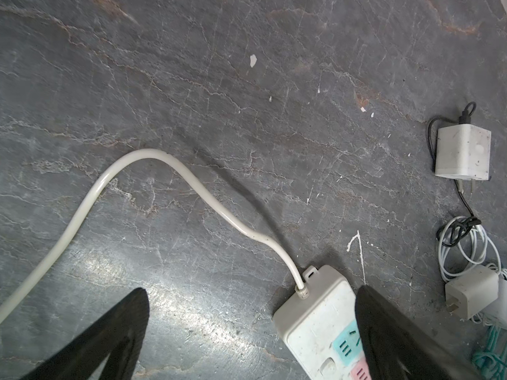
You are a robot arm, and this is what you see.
### Relative to the gripper, which way, left or right in the camera view, is the white adapter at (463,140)'s sideways misalignment?
Right

### If a conveyor moved the white plug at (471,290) sideways until it reached the gripper, would it carry the white plug left or right in the camera image?
Left

### Could the gripper sweep through the whole right half of the photo and hit the white adapter?
Yes

